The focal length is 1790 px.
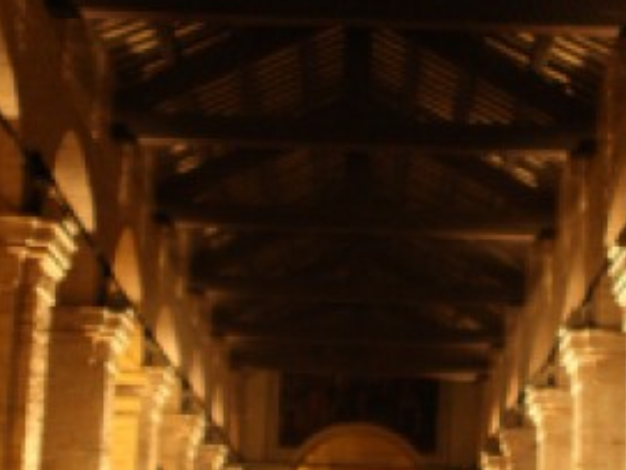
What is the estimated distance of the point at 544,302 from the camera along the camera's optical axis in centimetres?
2147

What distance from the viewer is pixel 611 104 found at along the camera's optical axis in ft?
52.6

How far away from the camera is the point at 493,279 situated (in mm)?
26512

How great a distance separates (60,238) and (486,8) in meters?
3.83

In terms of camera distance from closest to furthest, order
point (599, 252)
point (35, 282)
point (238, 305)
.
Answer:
point (35, 282) < point (599, 252) < point (238, 305)

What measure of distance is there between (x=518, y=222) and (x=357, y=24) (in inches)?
262

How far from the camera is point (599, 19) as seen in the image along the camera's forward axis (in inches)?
558

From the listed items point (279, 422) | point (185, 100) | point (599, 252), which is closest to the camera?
point (599, 252)

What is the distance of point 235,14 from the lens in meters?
14.3

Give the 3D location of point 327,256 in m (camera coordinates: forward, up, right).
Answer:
(29.61, -0.36, 0.25)

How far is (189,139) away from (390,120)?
1998 millimetres

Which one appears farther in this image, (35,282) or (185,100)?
(185,100)

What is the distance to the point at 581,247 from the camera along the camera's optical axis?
17.7 m

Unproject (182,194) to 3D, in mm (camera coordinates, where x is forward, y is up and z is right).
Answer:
(21143, 475, -1536)

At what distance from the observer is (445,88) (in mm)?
20013

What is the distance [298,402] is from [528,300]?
42.6 ft

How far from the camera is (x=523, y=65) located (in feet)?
59.0

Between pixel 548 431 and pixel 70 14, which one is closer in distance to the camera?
pixel 70 14

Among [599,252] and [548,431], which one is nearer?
[599,252]

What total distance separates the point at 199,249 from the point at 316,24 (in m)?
11.4

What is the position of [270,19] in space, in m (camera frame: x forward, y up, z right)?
(14.39, 1.73, -0.34)

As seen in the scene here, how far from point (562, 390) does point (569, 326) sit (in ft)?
10.4

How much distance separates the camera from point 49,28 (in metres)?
14.2
